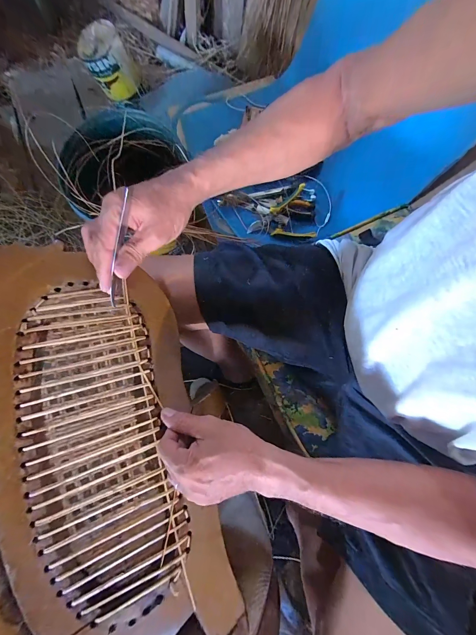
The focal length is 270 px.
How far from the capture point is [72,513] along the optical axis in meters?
0.291

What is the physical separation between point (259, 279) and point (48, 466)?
34.2 centimetres

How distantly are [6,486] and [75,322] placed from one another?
0.575 ft

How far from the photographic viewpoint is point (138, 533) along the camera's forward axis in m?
0.311

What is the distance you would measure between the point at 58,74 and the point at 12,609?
170.2cm

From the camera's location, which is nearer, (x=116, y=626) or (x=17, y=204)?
(x=116, y=626)

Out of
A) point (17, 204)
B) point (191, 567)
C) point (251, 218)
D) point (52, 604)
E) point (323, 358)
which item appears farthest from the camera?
point (17, 204)

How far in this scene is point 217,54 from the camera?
1048 mm

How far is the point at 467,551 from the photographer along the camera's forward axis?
255mm

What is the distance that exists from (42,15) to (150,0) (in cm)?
55.4

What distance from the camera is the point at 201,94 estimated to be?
1.054m

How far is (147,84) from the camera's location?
45.02 inches

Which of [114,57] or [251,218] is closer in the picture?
[251,218]

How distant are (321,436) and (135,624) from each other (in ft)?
1.078

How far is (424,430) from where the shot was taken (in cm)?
32.5

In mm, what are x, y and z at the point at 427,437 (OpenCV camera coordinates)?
(230, 146, 332)

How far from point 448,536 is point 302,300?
0.300m

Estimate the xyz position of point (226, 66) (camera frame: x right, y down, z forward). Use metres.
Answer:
(-0.044, -0.936, 1.017)

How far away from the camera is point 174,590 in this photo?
0.982 feet

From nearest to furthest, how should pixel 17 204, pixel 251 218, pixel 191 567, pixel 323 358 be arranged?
pixel 191 567, pixel 323 358, pixel 251 218, pixel 17 204

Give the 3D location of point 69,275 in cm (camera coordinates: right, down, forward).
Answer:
(-20.0, -5.0, 32.3)

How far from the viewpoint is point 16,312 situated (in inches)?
11.83

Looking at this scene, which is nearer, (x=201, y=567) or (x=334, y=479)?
(x=334, y=479)
